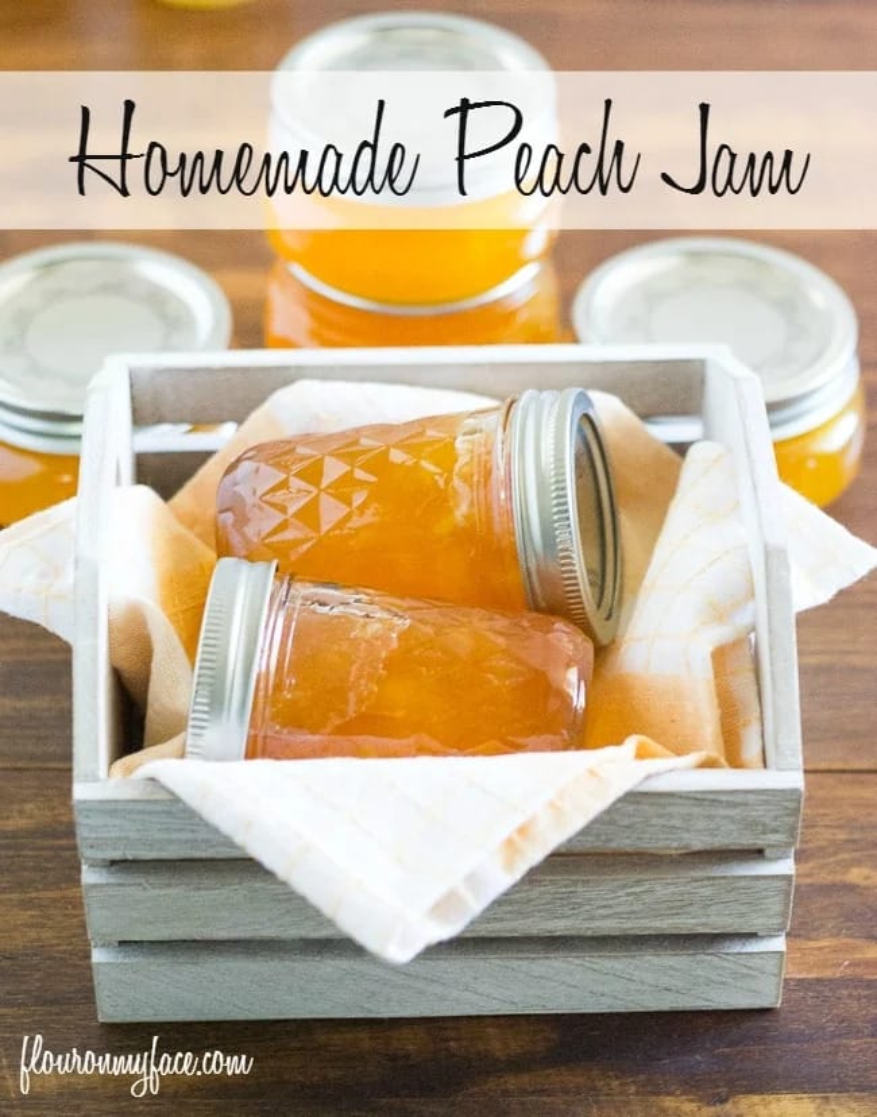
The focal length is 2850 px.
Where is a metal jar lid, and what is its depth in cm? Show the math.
Pixel: (734, 316)
Edges: (597, 270), (858, 367)
Size in pixels = √((858 - 597)² + (367 - 270)²) = 278 px
Actual size ≈ 8.7 cm
Depth = focal length · actual size / size in pixels = 2850 · 8.7 / 278 = 89.2 cm
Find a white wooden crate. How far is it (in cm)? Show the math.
Pixel: (576, 907)
Edges: (74, 669), (792, 847)
Size in pixels = √((792 - 74)² + (847 - 669)²) = 740 px
Actual size ≈ 17.7 cm
Depth = focal length · actual size / size in pixels = 2850 · 17.7 / 740 = 68.2 cm
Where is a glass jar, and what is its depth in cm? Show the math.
Pixel: (377, 672)
Edges: (199, 664), (587, 684)
Size in pixels = √((587 - 199)² + (684 - 664)²) = 389 px
Actual size ≈ 9.1 cm
Depth = focal length · actual size / size in pixels = 2850 · 9.1 / 389 = 66.7 cm
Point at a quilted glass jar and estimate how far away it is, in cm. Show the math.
Pixel: (443, 510)
Edges: (220, 498), (617, 518)
Size in pixels = √((617 - 220)² + (518 - 498)²) = 398 px
Actual size ≈ 9.9 cm
Depth = focal length · actual size / size in pixels = 2850 · 9.9 / 398 = 70.9 cm
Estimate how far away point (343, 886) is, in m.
0.62
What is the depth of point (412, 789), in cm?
63.6
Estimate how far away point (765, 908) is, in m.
0.68
